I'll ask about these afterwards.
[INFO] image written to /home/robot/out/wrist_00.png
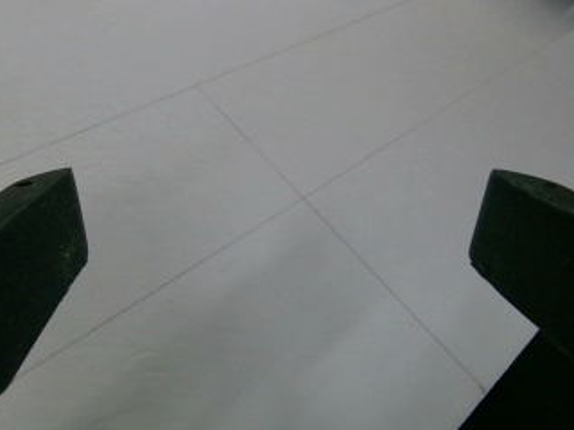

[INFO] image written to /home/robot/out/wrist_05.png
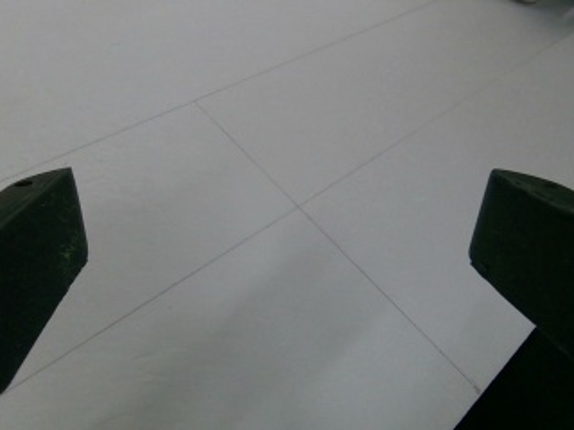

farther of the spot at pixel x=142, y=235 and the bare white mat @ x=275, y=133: bare white mat @ x=275, y=133
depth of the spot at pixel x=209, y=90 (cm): 23
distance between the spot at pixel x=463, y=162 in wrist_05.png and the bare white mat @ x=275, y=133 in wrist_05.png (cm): 11
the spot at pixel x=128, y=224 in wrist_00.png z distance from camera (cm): 16
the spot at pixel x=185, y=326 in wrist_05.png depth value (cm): 15
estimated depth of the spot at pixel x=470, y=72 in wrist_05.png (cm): 29
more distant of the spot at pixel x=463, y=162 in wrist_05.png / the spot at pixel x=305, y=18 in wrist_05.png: spot at pixel x=305, y=18 in wrist_05.png
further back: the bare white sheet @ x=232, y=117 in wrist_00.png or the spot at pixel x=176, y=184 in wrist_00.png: bare white sheet @ x=232, y=117 in wrist_00.png
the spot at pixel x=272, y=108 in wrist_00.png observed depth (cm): 22
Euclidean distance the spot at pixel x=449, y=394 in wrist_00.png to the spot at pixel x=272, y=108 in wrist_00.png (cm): 16
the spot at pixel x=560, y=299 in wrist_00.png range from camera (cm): 7
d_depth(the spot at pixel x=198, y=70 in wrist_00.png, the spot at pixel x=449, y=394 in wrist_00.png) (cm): 7
